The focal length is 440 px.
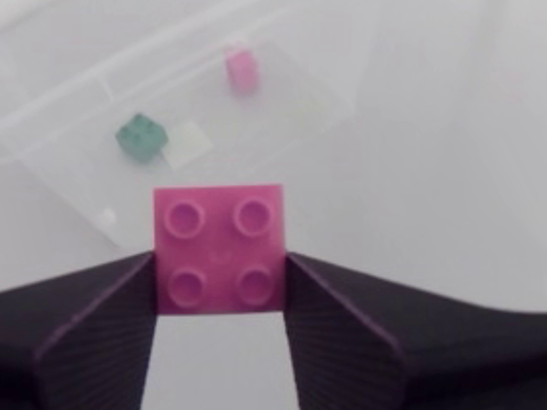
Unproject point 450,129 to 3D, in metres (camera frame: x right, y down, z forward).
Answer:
(0.156, -0.061, 0.362)

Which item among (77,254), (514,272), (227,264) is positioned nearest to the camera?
(227,264)

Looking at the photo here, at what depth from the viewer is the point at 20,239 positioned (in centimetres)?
33.3

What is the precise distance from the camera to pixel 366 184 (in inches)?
13.42

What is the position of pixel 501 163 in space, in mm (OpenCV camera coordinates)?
(195, -30, 342)

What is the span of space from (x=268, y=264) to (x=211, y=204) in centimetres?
2.0

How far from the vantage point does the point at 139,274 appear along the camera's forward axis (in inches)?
3.46

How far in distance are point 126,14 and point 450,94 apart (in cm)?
38.2

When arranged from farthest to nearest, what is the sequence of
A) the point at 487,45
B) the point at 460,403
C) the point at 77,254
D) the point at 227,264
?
the point at 487,45 > the point at 77,254 > the point at 227,264 > the point at 460,403

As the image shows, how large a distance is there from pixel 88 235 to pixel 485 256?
306 millimetres

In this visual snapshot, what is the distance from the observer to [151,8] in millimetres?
481

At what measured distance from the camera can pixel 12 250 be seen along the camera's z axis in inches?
12.86

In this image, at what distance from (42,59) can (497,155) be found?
494 mm

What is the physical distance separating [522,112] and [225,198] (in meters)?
0.37

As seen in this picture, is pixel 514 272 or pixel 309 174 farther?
pixel 309 174

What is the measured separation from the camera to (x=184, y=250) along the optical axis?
10.4 cm

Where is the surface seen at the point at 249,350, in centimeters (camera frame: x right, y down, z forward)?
(-1.4, 9.7, 28.4)

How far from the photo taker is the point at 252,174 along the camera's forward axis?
1.153ft

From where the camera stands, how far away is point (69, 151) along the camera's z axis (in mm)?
215

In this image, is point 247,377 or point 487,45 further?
point 487,45

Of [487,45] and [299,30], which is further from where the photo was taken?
[487,45]

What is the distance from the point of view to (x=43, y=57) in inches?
17.73

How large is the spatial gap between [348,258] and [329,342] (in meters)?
0.25
